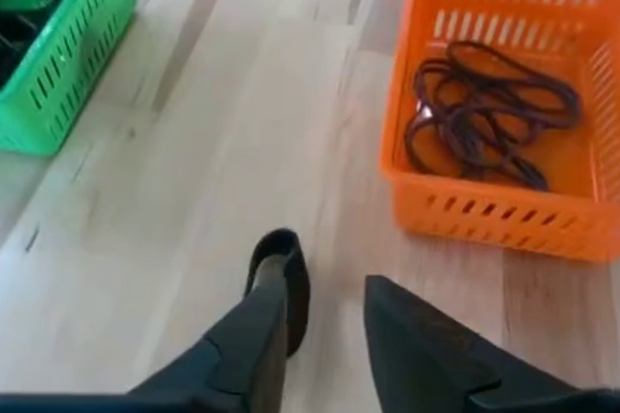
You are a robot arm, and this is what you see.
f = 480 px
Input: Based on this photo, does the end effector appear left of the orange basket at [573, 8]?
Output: Yes.
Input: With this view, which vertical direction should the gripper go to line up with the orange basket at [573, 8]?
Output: up
